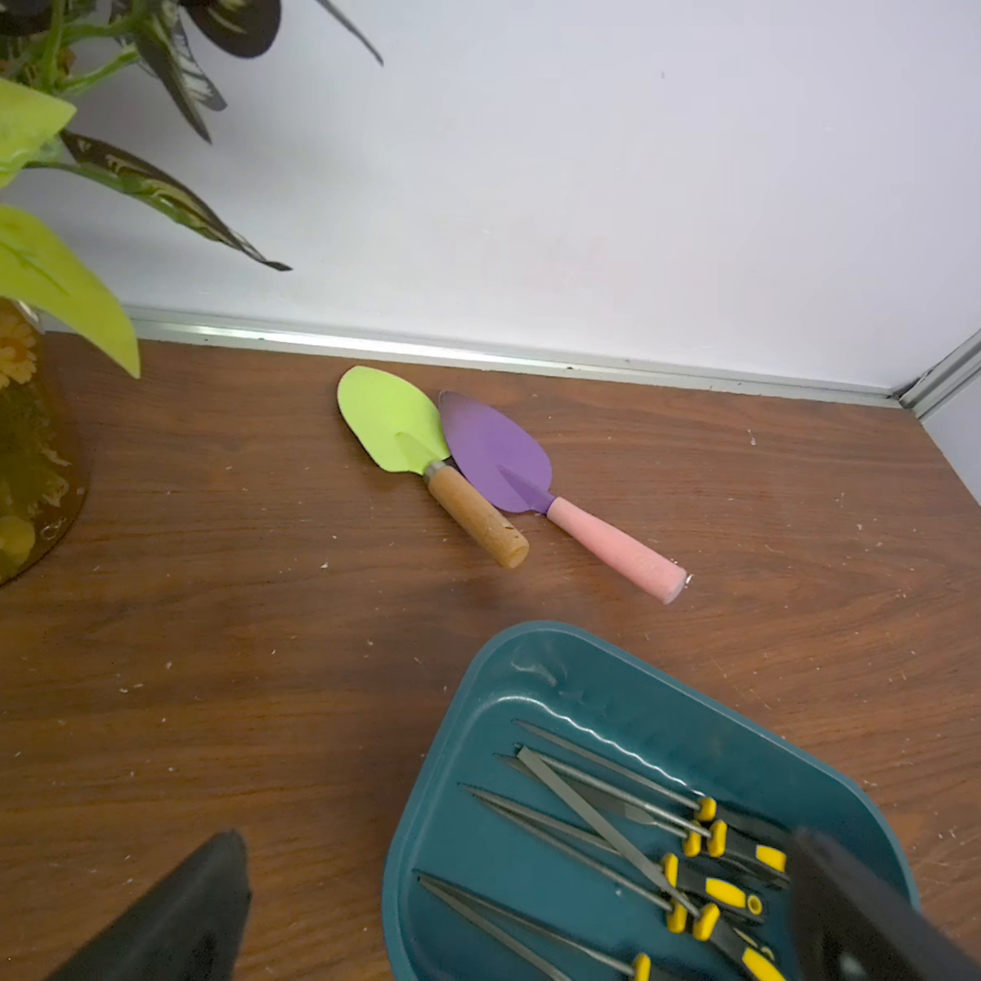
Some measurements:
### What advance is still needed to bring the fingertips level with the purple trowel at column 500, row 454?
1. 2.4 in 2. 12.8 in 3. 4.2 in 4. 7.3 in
2

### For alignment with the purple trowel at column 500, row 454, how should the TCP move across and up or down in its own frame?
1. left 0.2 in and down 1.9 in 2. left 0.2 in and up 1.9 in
1

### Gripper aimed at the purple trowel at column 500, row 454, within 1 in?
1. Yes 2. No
2

